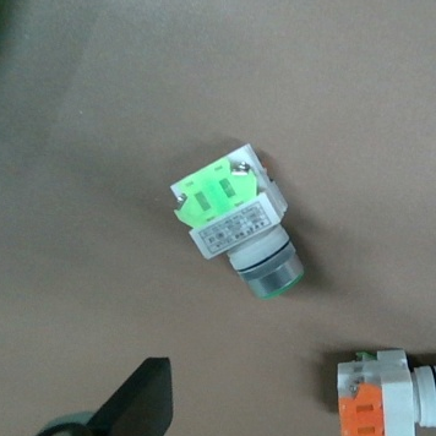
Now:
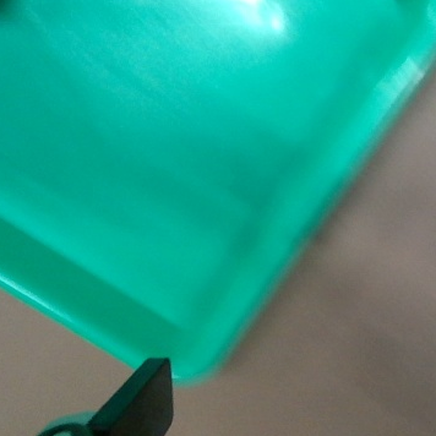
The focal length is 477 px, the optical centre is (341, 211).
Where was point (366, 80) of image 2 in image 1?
out of view
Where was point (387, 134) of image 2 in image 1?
out of view
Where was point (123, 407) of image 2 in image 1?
on the gripper
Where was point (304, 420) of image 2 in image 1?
[57, 240]
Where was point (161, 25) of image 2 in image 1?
out of view
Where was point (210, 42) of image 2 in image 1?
out of view
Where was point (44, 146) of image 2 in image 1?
out of view
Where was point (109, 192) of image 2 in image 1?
out of view
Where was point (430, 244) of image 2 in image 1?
out of view
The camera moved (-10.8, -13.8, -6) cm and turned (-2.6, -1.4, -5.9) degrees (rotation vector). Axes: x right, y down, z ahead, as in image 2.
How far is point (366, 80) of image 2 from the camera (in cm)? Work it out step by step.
In image 1: out of view, so can't triangulate
Depth ≈ 22.4 cm
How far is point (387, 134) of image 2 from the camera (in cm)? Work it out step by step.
In image 1: out of view, so can't triangulate
Depth ≈ 24.0 cm
